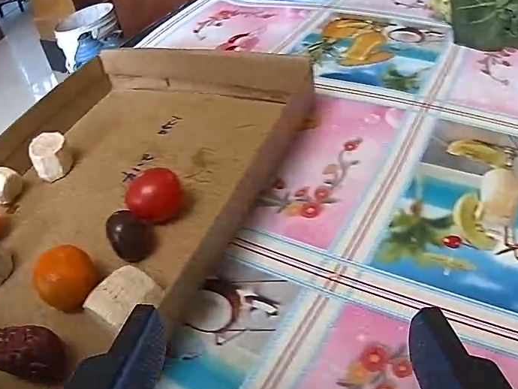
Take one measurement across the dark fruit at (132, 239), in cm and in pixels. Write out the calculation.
True size: about 2.9 cm
Opposite edges: (109, 216), (148, 255)
Apparent size = sqrt((148 - 109)^2 + (255 - 216)^2) = 55 px
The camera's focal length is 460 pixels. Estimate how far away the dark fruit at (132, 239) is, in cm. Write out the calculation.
Depth = focal length * true size / apparent size = 460 * 2.9 / 55 = 24.3 cm
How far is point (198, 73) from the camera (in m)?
0.343
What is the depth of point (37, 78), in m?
2.301
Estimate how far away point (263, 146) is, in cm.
24.8
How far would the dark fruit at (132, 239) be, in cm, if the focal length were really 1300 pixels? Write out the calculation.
Depth = focal length * true size / apparent size = 1300 * 2.9 / 55 = 68.5 cm
